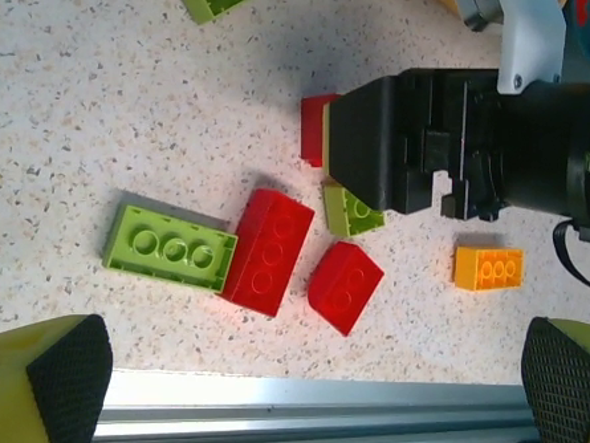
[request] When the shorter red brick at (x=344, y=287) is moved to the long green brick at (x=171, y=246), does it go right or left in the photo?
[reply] Left.
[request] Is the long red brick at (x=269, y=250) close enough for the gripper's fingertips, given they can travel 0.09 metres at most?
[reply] No.
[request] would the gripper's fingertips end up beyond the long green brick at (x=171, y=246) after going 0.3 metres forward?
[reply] Yes.
